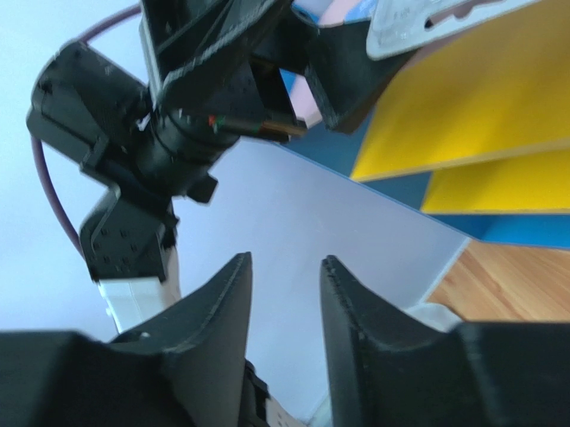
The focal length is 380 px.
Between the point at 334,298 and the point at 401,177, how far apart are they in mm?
534

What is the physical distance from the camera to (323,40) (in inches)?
8.88

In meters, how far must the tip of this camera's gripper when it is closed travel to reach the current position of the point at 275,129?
0.094

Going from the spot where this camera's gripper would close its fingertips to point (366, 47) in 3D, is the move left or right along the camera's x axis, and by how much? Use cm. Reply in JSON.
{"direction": "right", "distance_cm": 4.2}

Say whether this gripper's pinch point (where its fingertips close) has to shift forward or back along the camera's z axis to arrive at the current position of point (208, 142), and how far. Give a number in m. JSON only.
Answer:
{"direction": "forward", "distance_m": 0.094}

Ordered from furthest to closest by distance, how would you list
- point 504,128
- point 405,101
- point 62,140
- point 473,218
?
point 473,218
point 405,101
point 504,128
point 62,140

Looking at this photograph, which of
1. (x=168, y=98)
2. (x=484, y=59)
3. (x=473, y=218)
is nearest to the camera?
(x=168, y=98)

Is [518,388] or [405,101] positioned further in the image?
[405,101]

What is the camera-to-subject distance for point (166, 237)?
305 millimetres

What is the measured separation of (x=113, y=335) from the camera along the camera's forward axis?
76.5 cm

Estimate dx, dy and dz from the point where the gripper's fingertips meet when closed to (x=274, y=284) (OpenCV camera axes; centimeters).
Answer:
(-2.1, 12.5, 60.8)

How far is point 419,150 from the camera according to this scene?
0.422 meters

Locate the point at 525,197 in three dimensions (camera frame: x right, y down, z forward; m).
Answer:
(0.274, -0.019, 0.431)

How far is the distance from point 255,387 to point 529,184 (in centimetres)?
39.5

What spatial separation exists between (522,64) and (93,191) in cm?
61.1

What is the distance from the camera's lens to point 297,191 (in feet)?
2.214

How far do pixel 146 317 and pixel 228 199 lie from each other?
0.364 m

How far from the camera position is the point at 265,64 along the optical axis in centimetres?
23.6

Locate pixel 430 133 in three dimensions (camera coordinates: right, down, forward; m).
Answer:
(0.159, -0.088, 0.416)

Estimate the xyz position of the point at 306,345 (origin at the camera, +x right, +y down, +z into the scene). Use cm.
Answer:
(4.8, 29.0, 84.1)

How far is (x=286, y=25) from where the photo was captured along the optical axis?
9.89 inches

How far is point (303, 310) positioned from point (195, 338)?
29.65 inches

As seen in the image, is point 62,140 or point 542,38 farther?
point 542,38

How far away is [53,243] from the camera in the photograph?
66.5 cm

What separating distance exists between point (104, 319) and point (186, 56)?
0.712 metres

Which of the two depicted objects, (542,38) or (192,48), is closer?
(192,48)

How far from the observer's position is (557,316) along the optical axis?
491 mm
